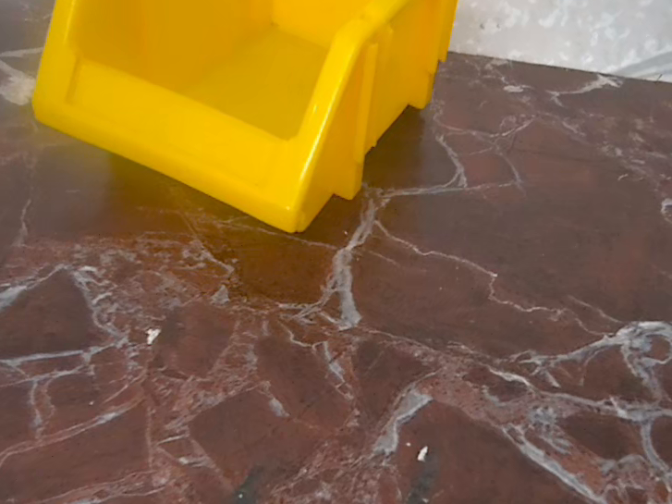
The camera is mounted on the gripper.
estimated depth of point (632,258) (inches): 11
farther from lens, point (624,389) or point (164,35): point (164,35)
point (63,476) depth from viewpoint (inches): 7
